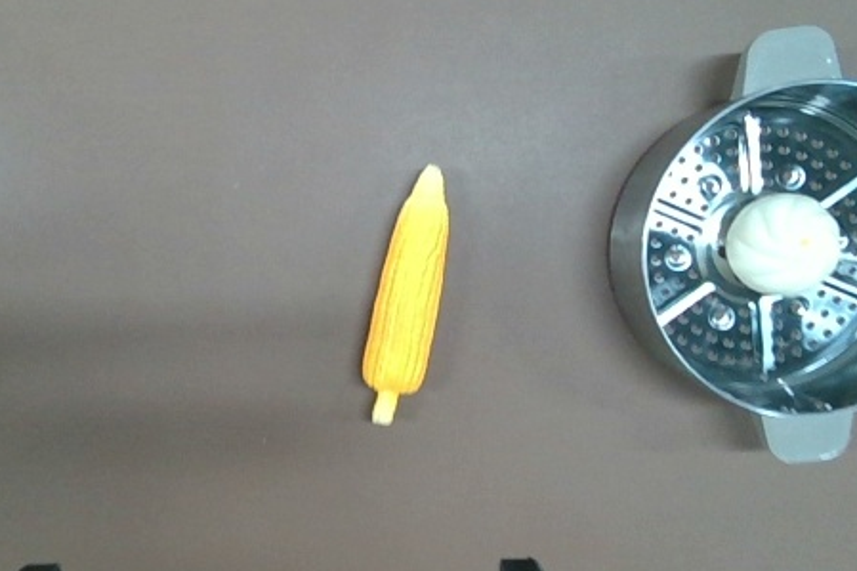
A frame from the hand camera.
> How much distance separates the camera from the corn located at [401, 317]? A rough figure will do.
58 centimeters
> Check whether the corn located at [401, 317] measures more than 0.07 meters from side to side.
No
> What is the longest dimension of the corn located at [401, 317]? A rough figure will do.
21 centimeters
